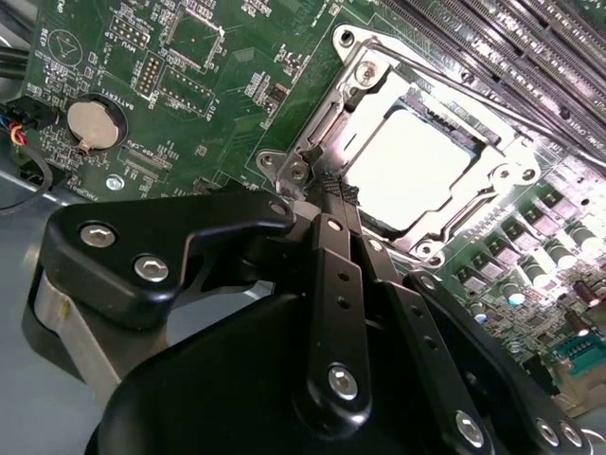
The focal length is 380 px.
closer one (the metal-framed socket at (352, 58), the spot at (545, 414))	The spot at (545, 414).
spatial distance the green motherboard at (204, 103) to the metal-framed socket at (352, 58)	5.9 centimeters.
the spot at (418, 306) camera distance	9.5 centimeters.
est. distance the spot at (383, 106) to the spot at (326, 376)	10.4 centimeters.
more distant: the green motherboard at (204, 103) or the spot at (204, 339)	The green motherboard at (204, 103).
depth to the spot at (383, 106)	13.6 centimeters.
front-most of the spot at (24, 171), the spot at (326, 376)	The spot at (326, 376).
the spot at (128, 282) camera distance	6.7 centimeters.
